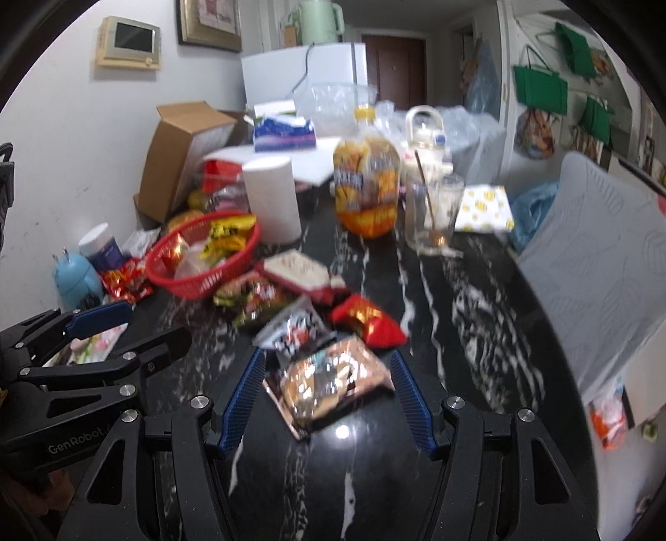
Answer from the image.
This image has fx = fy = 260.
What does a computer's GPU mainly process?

Graphics and parallel calculations

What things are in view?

Snack packets, basket, bottle of orange-yellow liquid, paper roll, glass, cardboard box, green bags, gripper jaws

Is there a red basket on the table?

Yes, a red basket

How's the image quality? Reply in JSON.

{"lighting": "indoor, moderate", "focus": "slightly soft", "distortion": "wide-angle, curved dark edges"}

Checking: how far is the brown pack at x=333, y=383 from my camera right now? No need to be exact.

about 8 inches

